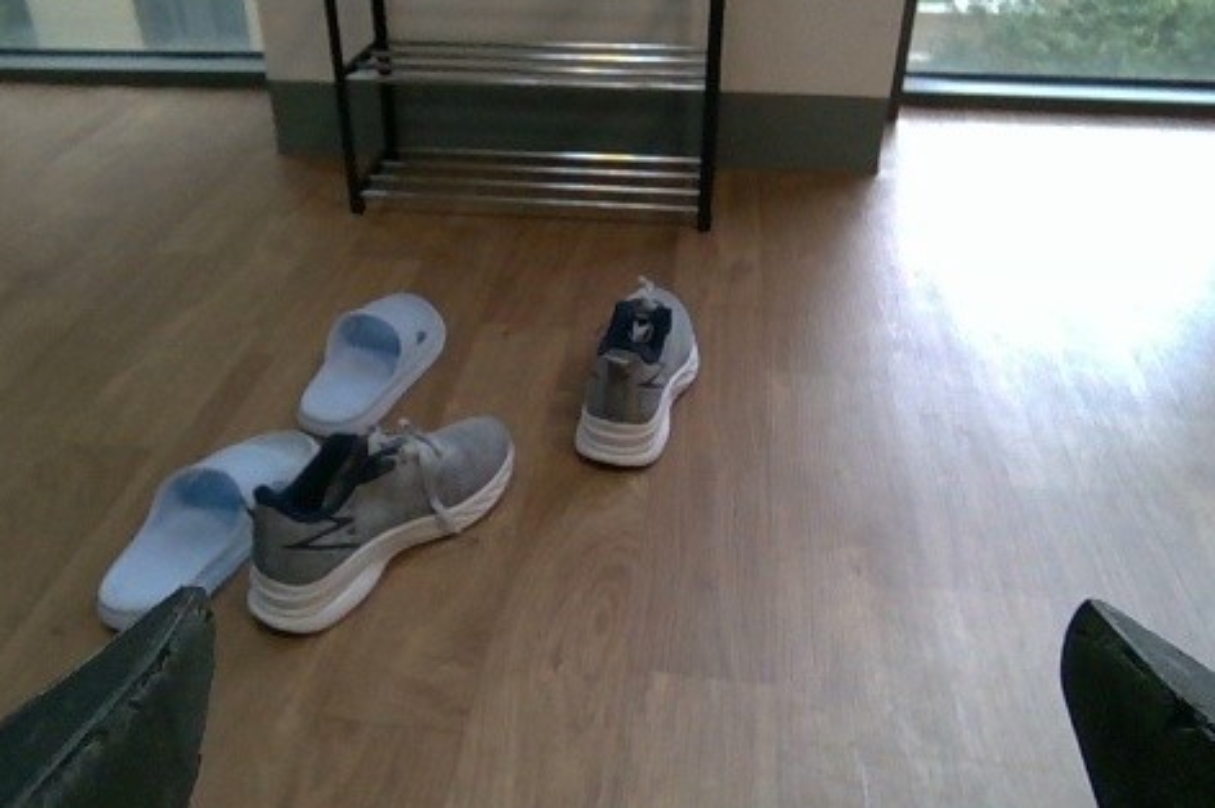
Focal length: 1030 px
Estimate the sneaker located at 377,497's real width, not how big it looks in the image.
A) 0.02 m B) 0.11 m C) 0.06 m D) 0.03 m
Answer: B
Measure how far the sneaker located at 377,497 and the black-framed rack located at 583,178 are from each other.
A) 0.42 m B) 0.91 m
Answer: B
For my depth test, please say which of the black-framed rack and the sneaker located at 377,497 is the farther object.
A) the black-framed rack B) the sneaker
Answer: A
What is the real-world size of the sneaker located at 377,497 at its longest?
A) 0.26 m B) 0.54 m
Answer: A
